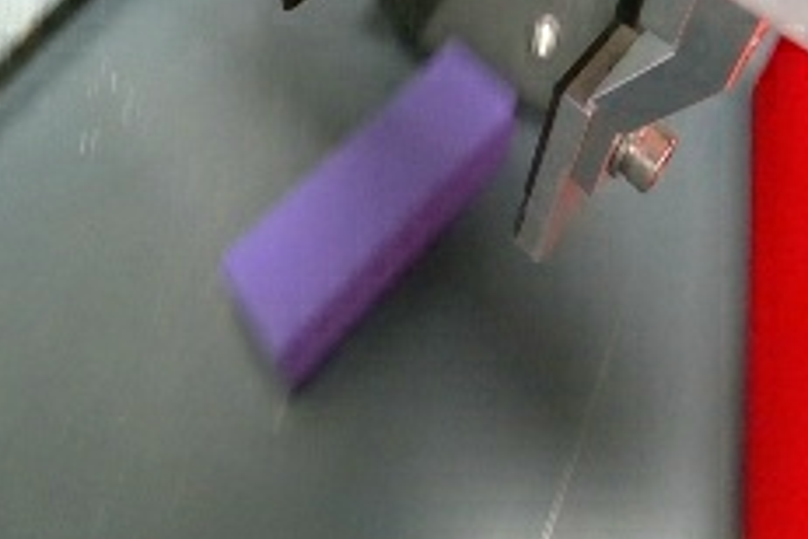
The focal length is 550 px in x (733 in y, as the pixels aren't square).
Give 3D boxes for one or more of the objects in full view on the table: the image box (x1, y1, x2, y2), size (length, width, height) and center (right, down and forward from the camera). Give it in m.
purple rectangular block: [224, 42, 514, 385]; [0.102, 0.033, 0.021]; [-0.008, -0.021, 0.179] m

